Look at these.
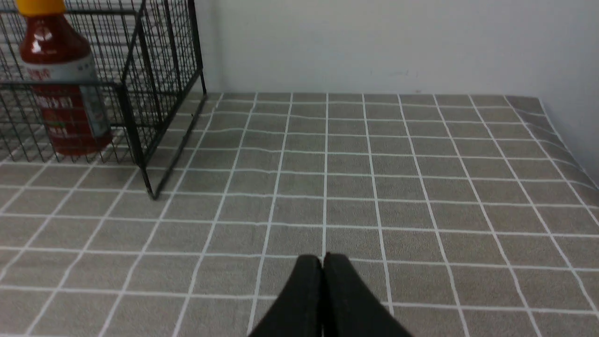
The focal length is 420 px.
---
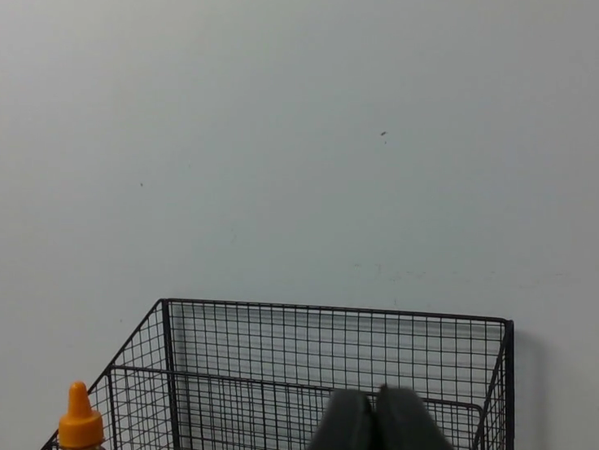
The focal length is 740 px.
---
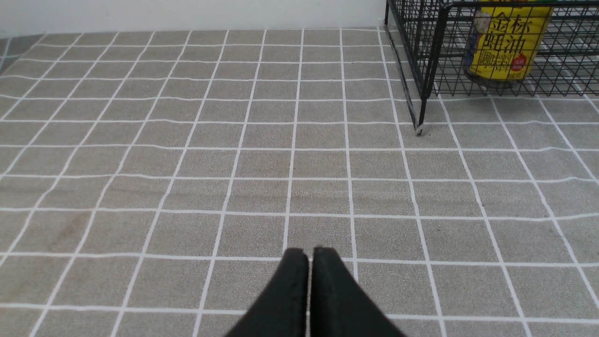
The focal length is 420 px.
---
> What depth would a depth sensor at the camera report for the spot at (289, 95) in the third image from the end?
Its depth is about 22.8 in.
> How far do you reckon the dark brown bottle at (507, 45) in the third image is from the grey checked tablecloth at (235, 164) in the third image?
It's about 9.4 in.
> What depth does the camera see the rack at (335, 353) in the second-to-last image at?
It's about 26.8 in away.
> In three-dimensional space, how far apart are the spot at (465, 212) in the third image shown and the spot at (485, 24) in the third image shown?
Roughly 5.9 in in a straight line.
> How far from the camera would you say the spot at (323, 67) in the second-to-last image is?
The depth is 25.2 in.
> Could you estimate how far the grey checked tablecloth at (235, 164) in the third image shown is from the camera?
14.2 in or so.
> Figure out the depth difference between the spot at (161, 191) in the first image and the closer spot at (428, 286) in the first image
Around 3.7 in, I think.
